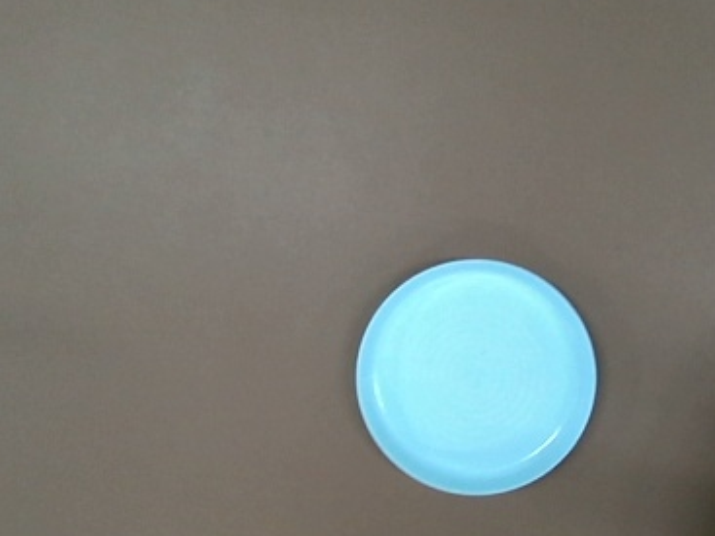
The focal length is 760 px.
<question>Looking at this photo, what's the depth of pixel [371, 149]?
A) 24.1 inches B) 15.8 inches C) 36.7 inches</question>
<answer>A</answer>
<question>Work out how far the blue plate at [476, 377] is from the camera's viewpoint.
A) 38.5 inches B) 23.4 inches</question>
<answer>B</answer>
<question>How far away does pixel [554, 227] sit from the point where this was shot?
A) 23.2 inches B) 33.7 inches C) 48.9 inches</question>
<answer>A</answer>
<question>Say the depth of pixel [341, 225].
A) 24.2 inches B) 73.9 inches C) 13.9 inches D) 42.3 inches</question>
<answer>A</answer>
<question>Pixel [82, 123] is how far from the camera?
A) 12.1 inches B) 25.6 inches</question>
<answer>B</answer>
<question>How far from the camera would you say pixel [113, 299] is?
A) 17.9 inches B) 25.5 inches C) 12.6 inches</question>
<answer>B</answer>
<question>What distance is pixel [205, 291] from the camera at?
A) 4.8 inches B) 8.3 inches C) 25.0 inches D) 14.4 inches</question>
<answer>C</answer>
